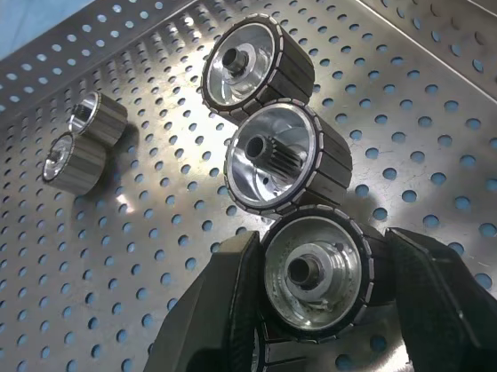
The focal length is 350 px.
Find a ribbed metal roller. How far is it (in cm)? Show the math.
Location: (326, 265)
Edges: (327, 207), (327, 340)
Size in pixels = 340 - 207 = 133 px
Physical size ~ 3.9 cm
Distance from the camera = focal length * physical size / size in pixels = 350 * 3.9 / 133 = 10.3 cm
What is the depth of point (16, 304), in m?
0.193
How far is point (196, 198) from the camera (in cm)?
18.2
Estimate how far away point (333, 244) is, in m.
0.105
